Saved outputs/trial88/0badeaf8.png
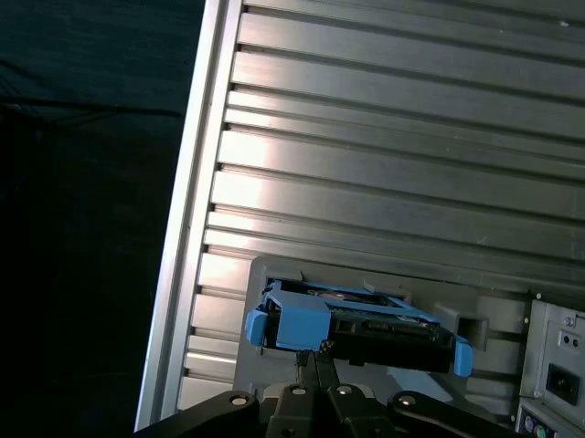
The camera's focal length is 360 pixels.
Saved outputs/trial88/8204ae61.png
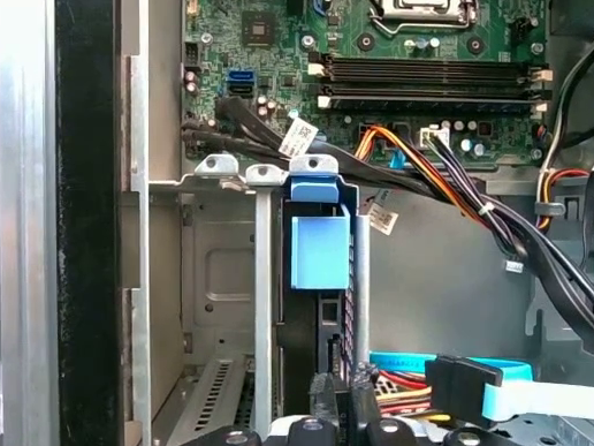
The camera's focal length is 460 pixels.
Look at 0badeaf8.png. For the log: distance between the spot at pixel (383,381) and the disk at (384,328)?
0.171 m

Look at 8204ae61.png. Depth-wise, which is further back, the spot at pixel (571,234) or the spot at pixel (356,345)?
the spot at pixel (571,234)

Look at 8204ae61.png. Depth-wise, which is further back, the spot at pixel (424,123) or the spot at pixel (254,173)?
the spot at pixel (424,123)

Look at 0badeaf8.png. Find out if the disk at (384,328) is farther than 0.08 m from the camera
yep

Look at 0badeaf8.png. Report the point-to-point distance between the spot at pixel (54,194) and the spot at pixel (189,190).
1.033 m

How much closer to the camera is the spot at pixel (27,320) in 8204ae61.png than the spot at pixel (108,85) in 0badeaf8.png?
0.840 m

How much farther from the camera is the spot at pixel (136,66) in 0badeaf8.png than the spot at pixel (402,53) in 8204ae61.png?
0.860 m

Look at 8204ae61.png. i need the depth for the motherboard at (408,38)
0.298 m

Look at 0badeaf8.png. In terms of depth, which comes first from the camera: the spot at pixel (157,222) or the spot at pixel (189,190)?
the spot at pixel (189,190)

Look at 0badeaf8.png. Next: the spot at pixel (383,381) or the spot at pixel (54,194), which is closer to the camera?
the spot at pixel (383,381)

